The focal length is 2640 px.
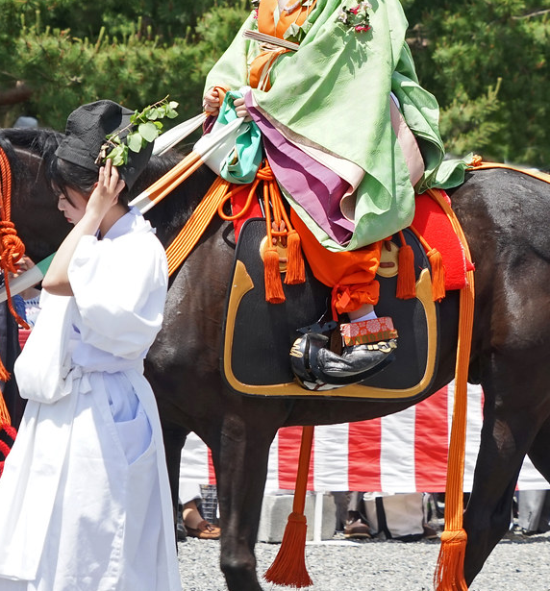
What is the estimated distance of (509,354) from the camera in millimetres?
8690

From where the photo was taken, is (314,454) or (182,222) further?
(314,454)

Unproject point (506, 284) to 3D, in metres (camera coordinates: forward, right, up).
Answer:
(8.74, 0.77, 0.04)

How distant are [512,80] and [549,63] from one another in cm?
51

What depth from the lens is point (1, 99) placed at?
20230 millimetres

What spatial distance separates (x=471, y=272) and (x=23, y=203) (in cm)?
149

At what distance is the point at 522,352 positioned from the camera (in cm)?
867

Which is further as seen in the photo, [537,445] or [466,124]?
[466,124]

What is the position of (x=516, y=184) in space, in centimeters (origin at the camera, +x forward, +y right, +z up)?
(899, 82, 38)

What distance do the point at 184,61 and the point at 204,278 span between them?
11177 mm

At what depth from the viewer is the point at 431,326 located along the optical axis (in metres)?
8.49

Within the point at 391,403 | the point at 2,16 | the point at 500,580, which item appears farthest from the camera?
the point at 2,16

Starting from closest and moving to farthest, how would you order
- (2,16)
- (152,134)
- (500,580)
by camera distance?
(152,134), (500,580), (2,16)

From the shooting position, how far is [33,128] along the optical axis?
827 cm

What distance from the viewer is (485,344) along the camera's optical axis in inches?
348

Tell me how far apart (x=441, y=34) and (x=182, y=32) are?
249 cm

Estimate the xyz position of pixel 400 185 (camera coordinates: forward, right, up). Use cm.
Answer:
(812, 39, 34)

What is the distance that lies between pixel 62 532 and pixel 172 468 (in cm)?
202

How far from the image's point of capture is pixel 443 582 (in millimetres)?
8409

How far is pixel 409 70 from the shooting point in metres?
8.79

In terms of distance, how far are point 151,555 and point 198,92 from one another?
13790 mm

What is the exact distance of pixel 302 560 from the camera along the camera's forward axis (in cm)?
896

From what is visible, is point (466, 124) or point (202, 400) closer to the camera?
point (202, 400)
